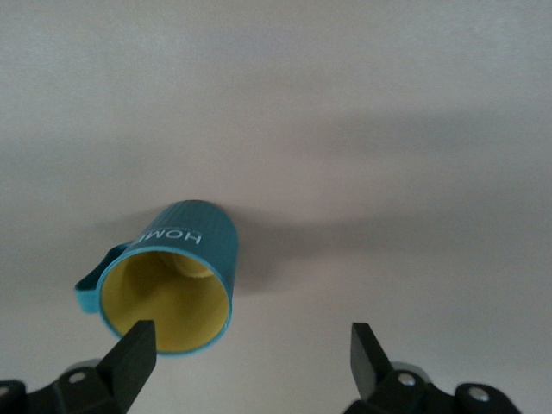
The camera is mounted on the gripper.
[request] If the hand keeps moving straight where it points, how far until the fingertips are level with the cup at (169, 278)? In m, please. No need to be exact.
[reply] 0.13 m.
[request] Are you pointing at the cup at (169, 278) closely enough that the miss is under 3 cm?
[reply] No.
